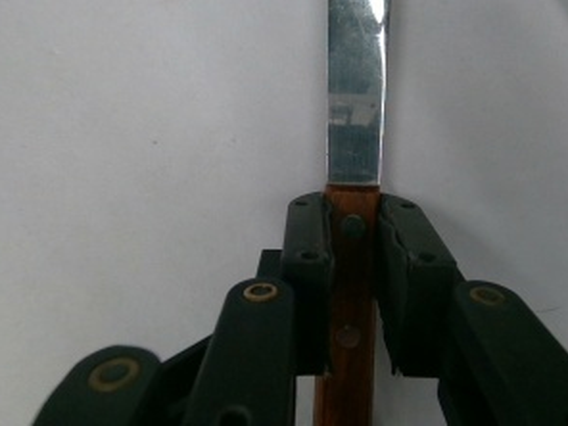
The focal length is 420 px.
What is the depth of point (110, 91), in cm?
10.4
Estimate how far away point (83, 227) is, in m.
0.108
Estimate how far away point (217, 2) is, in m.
0.101
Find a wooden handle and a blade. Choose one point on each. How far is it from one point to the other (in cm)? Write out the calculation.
Wooden handle: pixel (344, 388), depth ≈ 9.1 cm
Blade: pixel (363, 54), depth ≈ 8.4 cm
Offset across the image ≈ 7.1 cm
Depth offset = 9.1 − 8.4 = 0.7 cm
Total distance = √(offset across the image² + depth offset²) = √(7.1² + 0.7²) = 7.1 cm
